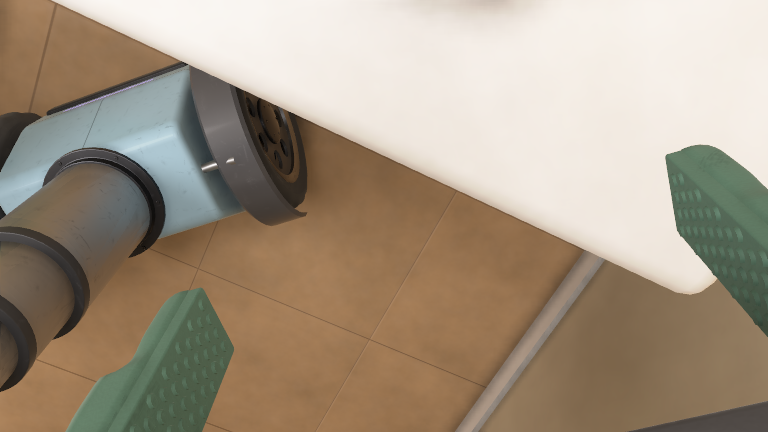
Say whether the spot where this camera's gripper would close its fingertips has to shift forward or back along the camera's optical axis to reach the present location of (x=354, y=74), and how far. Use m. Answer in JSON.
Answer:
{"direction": "forward", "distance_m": 0.297}

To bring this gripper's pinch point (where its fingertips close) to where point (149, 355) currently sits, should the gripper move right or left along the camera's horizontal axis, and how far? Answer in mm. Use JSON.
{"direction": "left", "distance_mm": 60}

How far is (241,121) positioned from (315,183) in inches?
17.04

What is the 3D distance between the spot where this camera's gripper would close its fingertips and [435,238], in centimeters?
132.4

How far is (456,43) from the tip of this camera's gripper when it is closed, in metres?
0.32

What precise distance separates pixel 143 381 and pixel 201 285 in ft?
4.85

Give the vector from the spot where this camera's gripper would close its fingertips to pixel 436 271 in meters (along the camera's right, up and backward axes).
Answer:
(0.112, -0.120, -1.356)

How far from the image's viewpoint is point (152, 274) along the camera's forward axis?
1.53 meters

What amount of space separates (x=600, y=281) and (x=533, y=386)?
0.948 feet

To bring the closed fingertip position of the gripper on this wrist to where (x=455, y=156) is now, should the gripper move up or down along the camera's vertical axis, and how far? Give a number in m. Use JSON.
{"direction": "up", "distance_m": 0.054}

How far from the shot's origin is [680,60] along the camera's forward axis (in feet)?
1.44

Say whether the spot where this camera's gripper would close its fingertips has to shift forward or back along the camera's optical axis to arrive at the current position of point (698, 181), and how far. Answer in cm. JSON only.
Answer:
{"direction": "back", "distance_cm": 2.8}

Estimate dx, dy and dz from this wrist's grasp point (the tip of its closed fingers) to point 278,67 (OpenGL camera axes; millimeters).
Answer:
(-85, 114, -296)

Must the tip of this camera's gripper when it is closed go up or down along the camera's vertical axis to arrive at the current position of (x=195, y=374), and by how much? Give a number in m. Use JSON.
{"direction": "down", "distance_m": 0.025}

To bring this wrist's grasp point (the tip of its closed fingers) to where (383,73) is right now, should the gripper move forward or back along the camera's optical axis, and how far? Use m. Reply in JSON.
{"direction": "forward", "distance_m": 0.296}

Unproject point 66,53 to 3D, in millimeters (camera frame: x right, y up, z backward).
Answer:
(-649, 332, -1310)

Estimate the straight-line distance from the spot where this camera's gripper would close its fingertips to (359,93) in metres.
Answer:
0.32

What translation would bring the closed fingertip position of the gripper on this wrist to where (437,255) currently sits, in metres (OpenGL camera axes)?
(0.113, -0.082, -1.338)

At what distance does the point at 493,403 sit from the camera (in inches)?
62.44

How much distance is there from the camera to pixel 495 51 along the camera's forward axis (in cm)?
43.9
